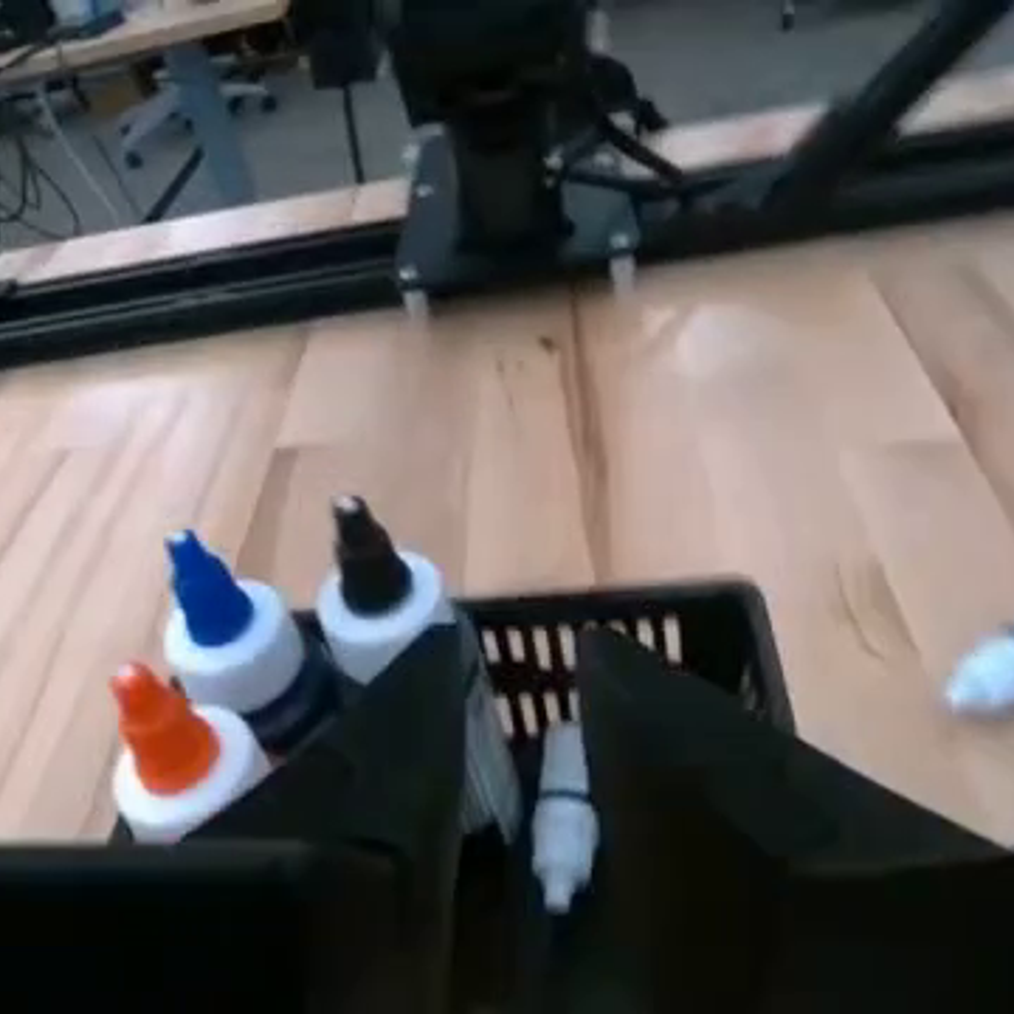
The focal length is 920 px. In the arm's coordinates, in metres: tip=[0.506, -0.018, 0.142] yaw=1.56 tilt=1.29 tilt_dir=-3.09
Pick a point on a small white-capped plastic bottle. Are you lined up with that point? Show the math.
Small white-capped plastic bottle: at (561, 818)
Where the gripper would land if lowered straight down: below the image
Error right in the image ≈ -0.005 m
Error up in the image ≈ 0.063 m
Image right, in the arm's axes = (cos(yaw), sin(yaw)) = (cos(1.56), sin(1.56)) = (0.011, 1.000)
Image up, in the arm's axes = (-sin(yaw), cos(yaw)) = (-1.000, 0.011)
Move = error right × image right + error up × image up = -0.005 × (0.011, 1.000) + 0.063 × (-1.000, 0.011) = (-0.063, -0.004) m
Goal = tip + move = (0.506, -0.018) + (-0.063, -0.004) = (0.443, -0.022) m
Distance to move = √((-0.063)² + (-0.004)²) = 0.063 m
Lined up (within 0.02 m)? 0.063 ≥ 0.02, so no
